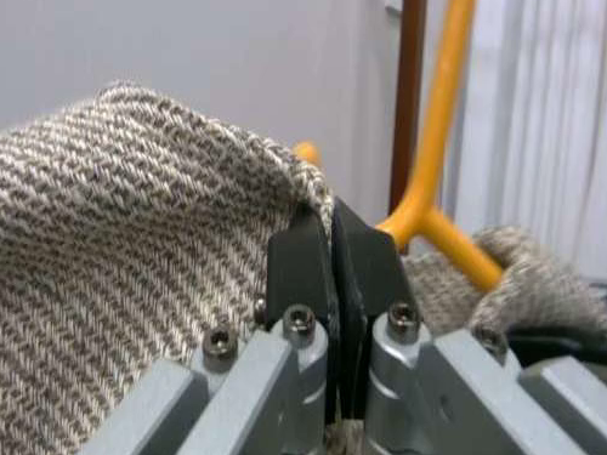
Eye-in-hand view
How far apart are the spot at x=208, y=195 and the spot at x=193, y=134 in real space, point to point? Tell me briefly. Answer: Best guess: 0.018 m.
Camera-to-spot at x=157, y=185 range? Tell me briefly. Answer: 0.136 m from the camera.
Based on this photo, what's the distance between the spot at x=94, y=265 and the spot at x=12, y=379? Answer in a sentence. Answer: That's roughly 0.041 m.
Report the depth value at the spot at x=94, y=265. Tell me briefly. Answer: Roughly 0.136 m from the viewpoint.
